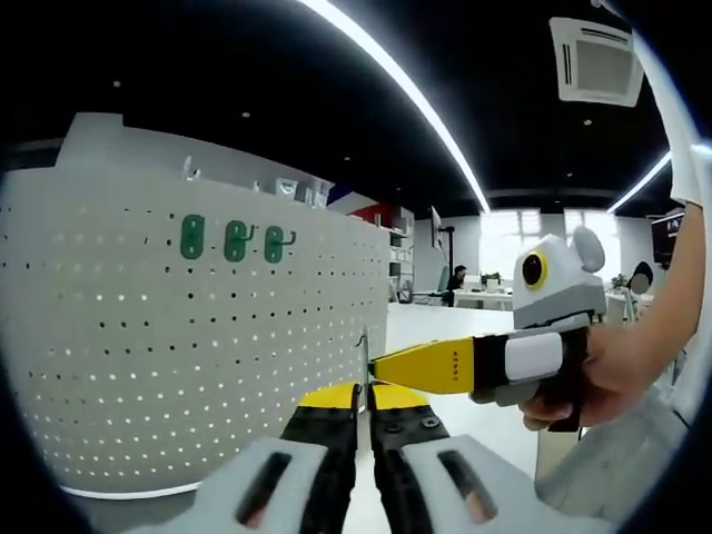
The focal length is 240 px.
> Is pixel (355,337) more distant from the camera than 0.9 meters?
no
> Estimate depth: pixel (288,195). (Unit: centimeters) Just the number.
255.6
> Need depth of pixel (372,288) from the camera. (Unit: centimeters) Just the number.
43.8
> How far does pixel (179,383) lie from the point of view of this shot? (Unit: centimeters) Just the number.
17.0
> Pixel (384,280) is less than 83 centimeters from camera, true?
yes
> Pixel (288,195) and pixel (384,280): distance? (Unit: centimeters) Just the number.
243.7
